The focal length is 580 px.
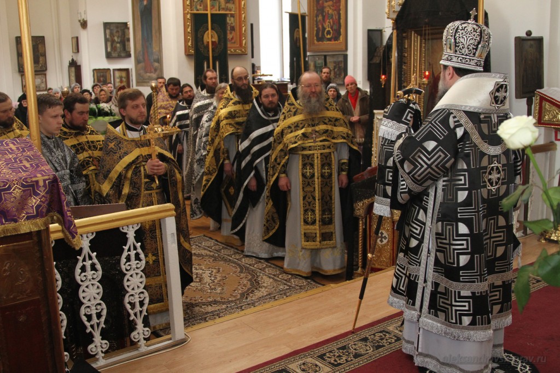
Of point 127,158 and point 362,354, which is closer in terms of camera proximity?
point 362,354

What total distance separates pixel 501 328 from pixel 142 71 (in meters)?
11.8

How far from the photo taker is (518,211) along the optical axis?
5613 millimetres

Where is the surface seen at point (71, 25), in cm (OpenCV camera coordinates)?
(-652, -502, 1802)

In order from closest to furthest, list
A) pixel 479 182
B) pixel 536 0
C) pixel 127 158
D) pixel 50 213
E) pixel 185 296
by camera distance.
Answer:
1. pixel 50 213
2. pixel 479 182
3. pixel 127 158
4. pixel 185 296
5. pixel 536 0

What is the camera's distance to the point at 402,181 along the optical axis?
2777mm

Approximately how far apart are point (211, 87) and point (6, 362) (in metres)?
5.90

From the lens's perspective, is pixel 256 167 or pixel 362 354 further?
pixel 256 167

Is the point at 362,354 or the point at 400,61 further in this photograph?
the point at 400,61

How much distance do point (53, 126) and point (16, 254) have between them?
1.69 m

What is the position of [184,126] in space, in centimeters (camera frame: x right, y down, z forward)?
(-135, -85, 812)

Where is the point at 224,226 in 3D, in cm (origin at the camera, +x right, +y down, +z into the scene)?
(-64, 46, 660)

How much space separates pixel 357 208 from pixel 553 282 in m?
3.63

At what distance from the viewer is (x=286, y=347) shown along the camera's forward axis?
3279 millimetres

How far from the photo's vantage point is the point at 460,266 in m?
2.68

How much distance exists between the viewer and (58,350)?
2.26 metres

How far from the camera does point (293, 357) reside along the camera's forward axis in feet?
10.2

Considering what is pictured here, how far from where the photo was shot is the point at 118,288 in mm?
3564

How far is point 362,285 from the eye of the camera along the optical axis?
3279mm

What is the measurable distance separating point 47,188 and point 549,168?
4.97m

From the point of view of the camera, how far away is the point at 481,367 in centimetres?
271

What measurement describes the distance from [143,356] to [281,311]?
99 centimetres

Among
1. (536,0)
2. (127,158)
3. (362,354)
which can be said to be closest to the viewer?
(362,354)
